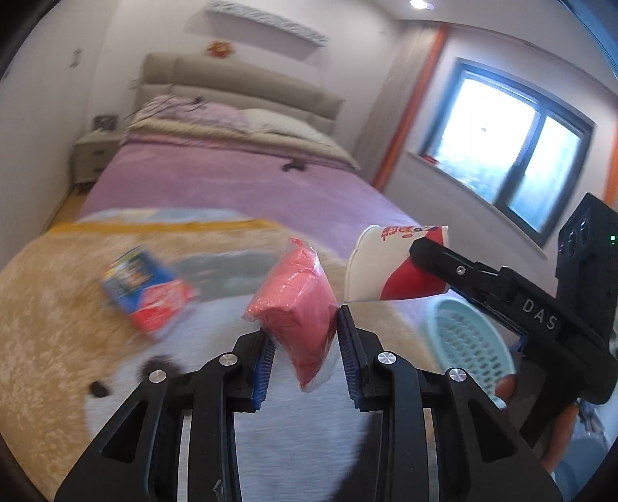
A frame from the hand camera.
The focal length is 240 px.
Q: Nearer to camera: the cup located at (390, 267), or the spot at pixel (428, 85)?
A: the cup located at (390, 267)
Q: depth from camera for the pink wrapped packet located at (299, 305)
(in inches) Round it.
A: approx. 4 in
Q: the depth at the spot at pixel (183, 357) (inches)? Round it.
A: approx. 6 in
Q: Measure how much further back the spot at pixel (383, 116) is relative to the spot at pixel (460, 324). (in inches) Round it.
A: approx. 63 in
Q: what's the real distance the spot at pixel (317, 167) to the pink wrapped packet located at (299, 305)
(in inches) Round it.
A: approx. 64 in
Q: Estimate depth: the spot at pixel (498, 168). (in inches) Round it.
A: approx. 54 in
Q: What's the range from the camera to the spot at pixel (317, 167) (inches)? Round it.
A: approx. 62 in
